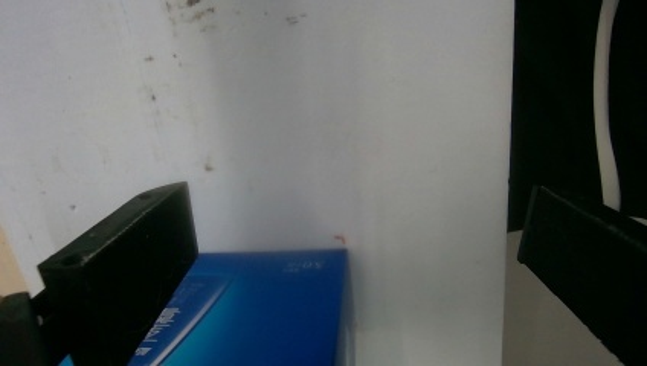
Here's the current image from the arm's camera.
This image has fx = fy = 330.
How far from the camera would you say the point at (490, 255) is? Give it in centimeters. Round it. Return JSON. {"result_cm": 29}
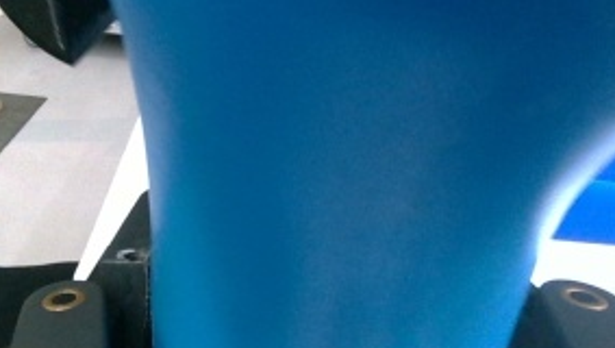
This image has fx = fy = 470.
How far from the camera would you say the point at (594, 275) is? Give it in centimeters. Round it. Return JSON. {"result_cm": 26}
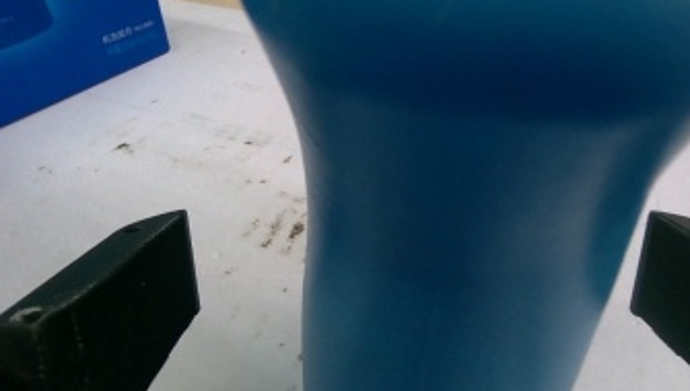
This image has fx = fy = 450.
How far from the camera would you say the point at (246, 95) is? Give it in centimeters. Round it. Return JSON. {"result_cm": 33}
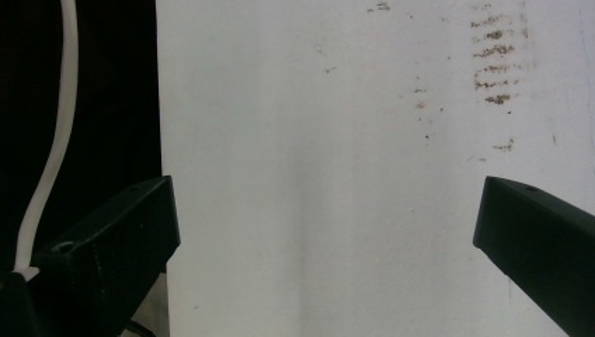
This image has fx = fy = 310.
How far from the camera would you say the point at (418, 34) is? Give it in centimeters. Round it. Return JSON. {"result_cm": 21}
